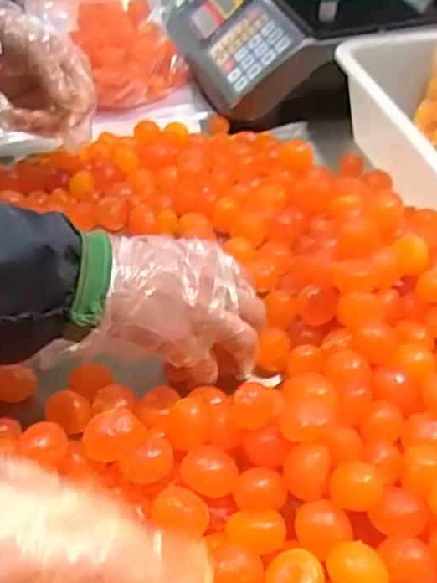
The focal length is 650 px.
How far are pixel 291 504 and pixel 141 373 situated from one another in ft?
0.567

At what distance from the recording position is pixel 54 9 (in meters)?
0.732

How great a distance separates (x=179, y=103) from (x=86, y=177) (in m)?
0.192

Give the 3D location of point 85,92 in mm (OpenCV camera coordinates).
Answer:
(-118, -177, 581)

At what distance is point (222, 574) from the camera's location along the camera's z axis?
0.330 metres

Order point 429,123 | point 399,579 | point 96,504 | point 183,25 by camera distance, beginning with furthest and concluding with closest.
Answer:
point 183,25, point 429,123, point 399,579, point 96,504

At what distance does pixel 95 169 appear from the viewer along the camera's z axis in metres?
0.642

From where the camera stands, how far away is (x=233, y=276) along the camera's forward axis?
0.445m

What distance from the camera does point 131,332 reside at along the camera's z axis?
0.418 meters

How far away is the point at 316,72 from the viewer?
2.288 ft

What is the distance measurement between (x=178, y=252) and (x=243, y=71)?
366 mm

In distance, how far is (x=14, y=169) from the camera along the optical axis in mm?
649

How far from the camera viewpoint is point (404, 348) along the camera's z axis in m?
0.442

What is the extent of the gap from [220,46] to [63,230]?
46.8 centimetres

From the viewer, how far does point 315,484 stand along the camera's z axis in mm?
368

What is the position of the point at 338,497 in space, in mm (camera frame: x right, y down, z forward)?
(69, 118, 368)

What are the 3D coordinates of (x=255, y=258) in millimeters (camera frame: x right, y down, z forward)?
(31, -28, 553)

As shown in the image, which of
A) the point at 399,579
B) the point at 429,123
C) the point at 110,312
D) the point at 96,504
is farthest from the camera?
the point at 429,123

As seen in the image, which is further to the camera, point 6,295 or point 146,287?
point 146,287

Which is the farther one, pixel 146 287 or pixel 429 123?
pixel 429 123

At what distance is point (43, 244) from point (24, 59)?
0.278m

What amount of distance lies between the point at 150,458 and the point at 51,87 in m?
0.358
